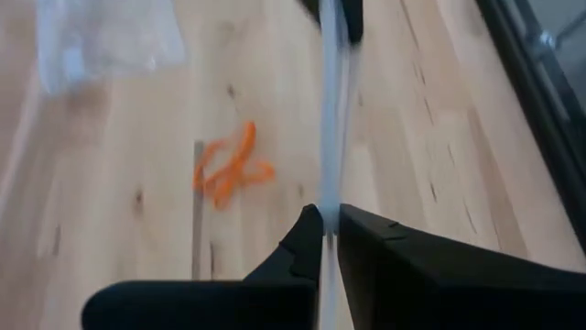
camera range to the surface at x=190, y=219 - 10.7 inches
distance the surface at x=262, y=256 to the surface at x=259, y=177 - 2.9 inches
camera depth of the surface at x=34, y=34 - 13.4 inches
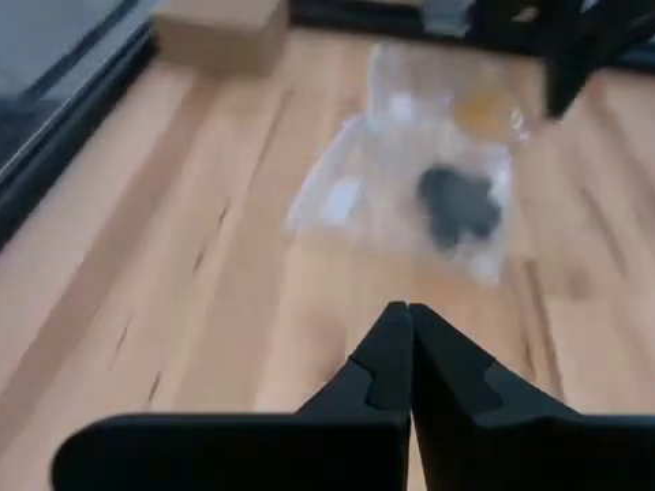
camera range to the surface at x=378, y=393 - 2.4 inches
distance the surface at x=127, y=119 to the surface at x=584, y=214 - 15.6 inches
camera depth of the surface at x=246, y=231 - 12.6 inches
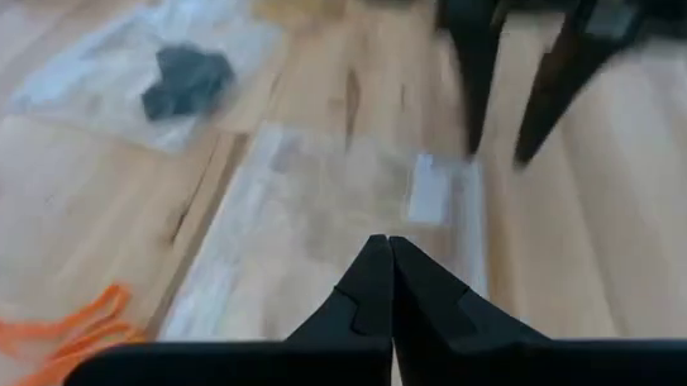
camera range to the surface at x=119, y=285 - 8.5 inches
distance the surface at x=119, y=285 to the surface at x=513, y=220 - 8.8 inches
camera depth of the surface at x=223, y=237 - 9.2 inches
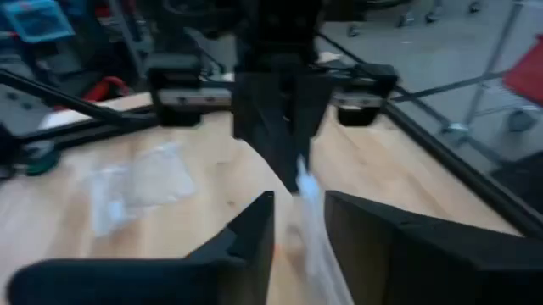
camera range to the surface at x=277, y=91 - 7.1 inches
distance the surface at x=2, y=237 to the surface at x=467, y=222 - 25.7 inches
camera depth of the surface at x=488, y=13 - 112.9 inches
